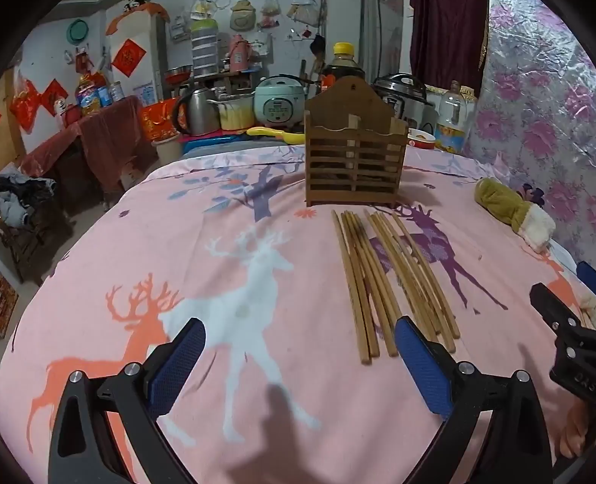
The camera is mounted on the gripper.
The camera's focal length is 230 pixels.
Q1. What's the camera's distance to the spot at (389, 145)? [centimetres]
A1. 29.1 cm

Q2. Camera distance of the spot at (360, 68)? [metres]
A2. 0.305 m

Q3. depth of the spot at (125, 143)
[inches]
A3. 52.9 in

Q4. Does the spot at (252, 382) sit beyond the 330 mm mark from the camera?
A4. no

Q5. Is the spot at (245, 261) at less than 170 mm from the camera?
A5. no

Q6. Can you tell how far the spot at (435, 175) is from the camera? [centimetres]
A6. 47.2 cm

